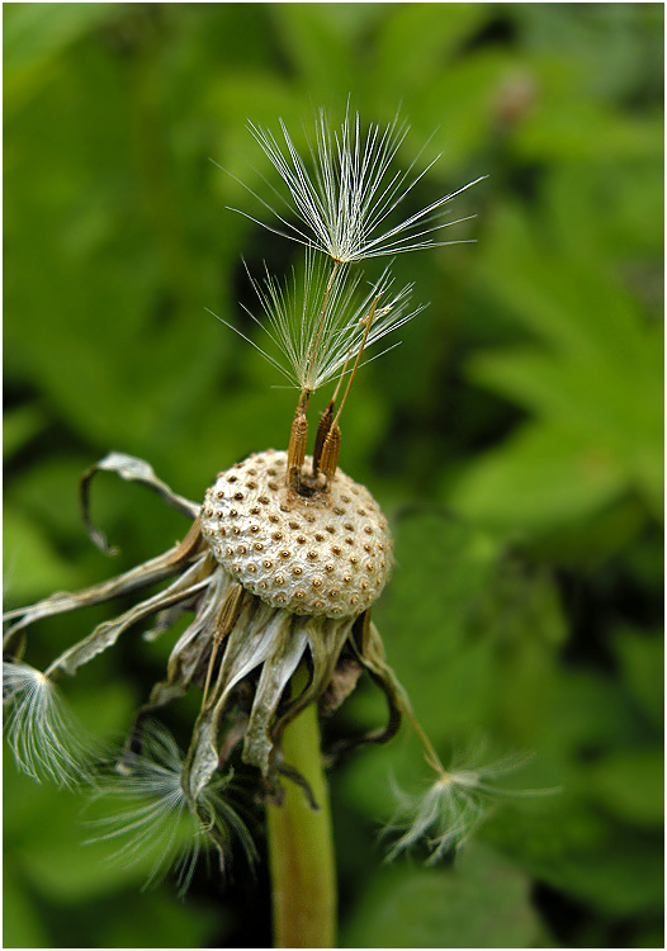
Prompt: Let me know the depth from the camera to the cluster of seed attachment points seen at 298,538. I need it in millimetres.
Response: 59 millimetres.

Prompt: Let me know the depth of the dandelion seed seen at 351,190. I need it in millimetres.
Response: 64 millimetres.

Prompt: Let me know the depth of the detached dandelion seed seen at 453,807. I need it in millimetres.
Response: 69 millimetres.

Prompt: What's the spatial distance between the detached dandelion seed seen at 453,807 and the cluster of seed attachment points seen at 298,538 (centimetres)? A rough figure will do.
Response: 2 centimetres.

